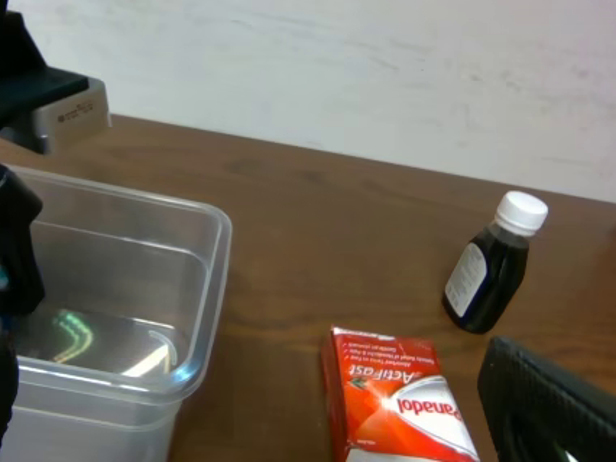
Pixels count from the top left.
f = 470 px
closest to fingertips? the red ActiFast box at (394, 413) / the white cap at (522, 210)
the red ActiFast box

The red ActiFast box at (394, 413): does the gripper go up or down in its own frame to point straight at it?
down

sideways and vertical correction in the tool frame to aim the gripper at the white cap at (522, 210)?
7.5 inches to the right / 2.8 inches down

